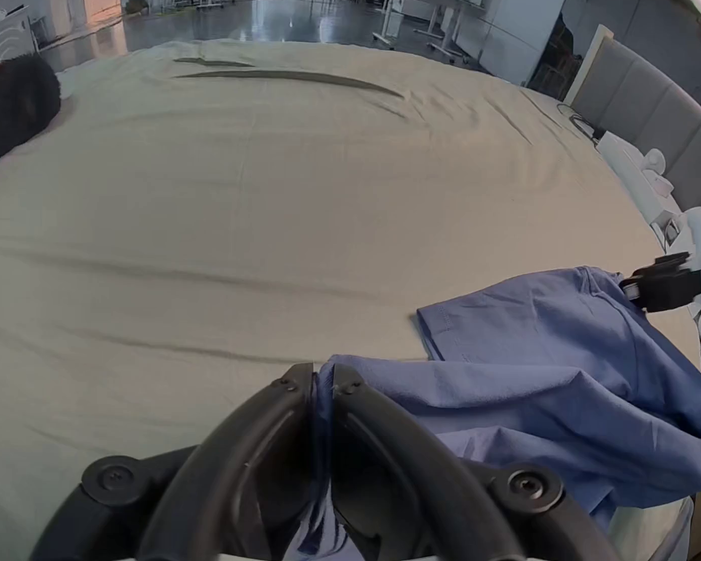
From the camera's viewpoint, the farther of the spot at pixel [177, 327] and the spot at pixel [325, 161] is the spot at pixel [325, 161].
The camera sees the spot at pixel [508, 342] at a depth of 0.212 meters.
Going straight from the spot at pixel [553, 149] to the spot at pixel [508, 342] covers 0.487 meters.
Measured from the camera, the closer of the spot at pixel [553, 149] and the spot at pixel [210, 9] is the spot at pixel [553, 149].
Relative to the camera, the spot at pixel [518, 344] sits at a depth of 0.213 meters.
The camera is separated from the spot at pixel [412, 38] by 2.727 meters.
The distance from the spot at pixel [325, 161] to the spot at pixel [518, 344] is 0.256 meters.
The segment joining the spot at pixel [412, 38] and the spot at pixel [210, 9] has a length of 3.229 meters.
